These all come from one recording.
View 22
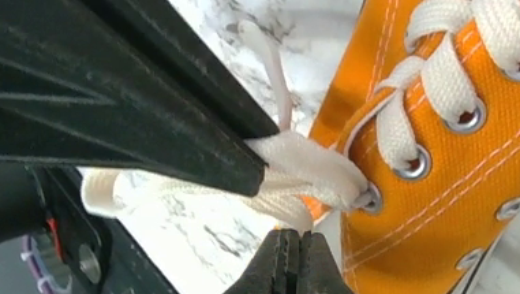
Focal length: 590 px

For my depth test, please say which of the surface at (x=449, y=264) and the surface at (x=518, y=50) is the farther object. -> the surface at (x=449, y=264)
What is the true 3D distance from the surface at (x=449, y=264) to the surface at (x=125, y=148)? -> 8.3 cm
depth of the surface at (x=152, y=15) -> 11.8 cm
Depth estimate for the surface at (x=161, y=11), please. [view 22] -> 12.0 cm
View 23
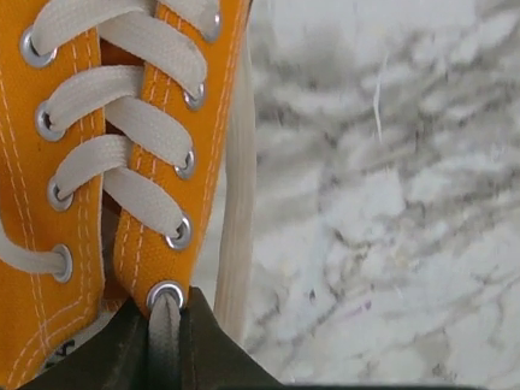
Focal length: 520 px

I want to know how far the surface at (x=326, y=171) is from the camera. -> 23.3 cm
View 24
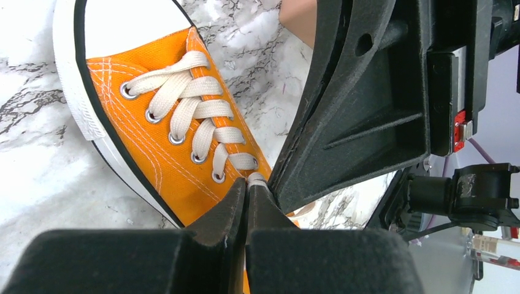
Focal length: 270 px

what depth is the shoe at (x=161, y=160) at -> 14.8 cm
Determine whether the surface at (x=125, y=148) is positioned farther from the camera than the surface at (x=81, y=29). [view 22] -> yep
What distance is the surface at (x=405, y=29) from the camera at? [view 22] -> 14.5 cm
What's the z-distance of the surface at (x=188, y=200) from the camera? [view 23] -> 12.0 cm
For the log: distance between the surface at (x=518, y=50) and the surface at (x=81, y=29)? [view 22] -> 8.3 cm
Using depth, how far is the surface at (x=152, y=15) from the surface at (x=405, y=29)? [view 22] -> 6.3 cm
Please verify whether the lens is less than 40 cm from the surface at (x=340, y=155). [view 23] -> yep
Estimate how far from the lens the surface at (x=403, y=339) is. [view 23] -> 31.5 cm
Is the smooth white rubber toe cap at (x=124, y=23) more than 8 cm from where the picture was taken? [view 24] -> yep
